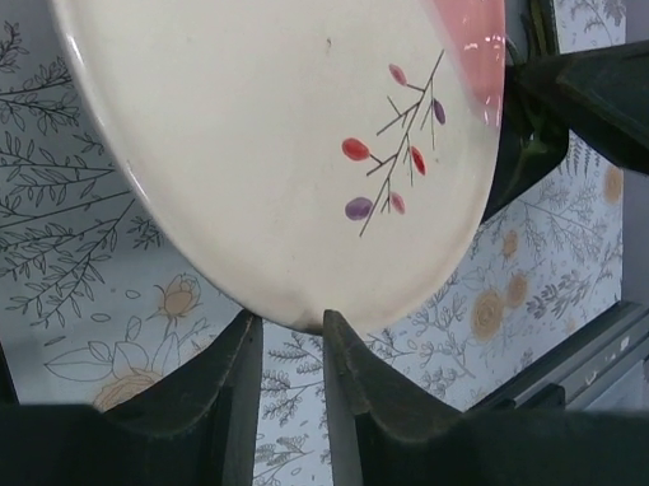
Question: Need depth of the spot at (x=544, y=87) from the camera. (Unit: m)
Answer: 0.244

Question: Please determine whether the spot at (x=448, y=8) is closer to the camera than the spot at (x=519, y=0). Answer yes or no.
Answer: Yes

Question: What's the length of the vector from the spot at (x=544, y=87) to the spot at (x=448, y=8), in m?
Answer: 0.074

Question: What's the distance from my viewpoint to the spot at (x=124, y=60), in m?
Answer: 0.099

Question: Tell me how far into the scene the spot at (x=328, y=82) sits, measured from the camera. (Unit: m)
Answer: 0.149

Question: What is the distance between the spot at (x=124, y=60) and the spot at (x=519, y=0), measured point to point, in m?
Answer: 0.220

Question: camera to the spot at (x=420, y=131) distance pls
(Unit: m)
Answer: 0.176

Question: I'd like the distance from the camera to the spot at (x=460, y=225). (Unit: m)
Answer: 0.188

